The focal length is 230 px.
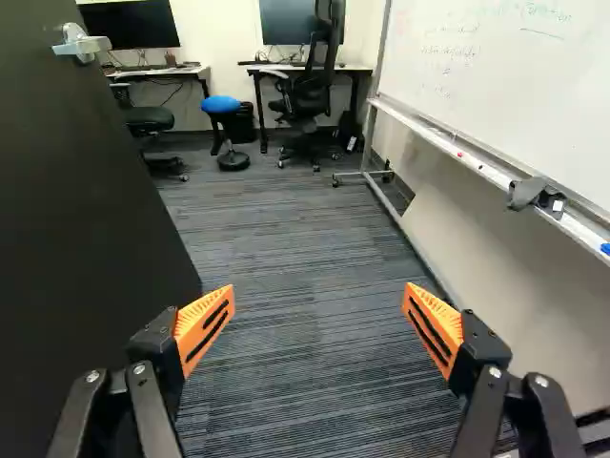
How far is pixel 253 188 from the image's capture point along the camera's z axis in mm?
1980

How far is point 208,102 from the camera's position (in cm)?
182.7

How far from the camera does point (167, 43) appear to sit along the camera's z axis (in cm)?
212.2

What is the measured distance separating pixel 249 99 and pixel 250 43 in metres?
0.530

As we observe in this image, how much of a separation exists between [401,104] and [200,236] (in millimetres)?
1482

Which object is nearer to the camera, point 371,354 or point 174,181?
point 371,354

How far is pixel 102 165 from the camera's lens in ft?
1.777

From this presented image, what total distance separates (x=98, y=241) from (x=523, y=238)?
1.305m

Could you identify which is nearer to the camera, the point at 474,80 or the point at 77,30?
the point at 77,30

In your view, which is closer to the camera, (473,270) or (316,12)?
(473,270)

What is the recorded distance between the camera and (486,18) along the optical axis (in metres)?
0.727

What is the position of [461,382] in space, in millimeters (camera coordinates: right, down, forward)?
(75, 71, 112)

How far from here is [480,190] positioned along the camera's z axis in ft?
3.287

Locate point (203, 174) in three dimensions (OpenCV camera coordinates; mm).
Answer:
(-1055, -636, 2173)

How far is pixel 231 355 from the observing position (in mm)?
946

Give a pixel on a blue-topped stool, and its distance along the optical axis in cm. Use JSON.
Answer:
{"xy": [221, 106], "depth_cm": 183.9}

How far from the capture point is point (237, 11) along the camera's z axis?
7.065ft

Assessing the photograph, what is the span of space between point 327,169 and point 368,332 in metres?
1.695
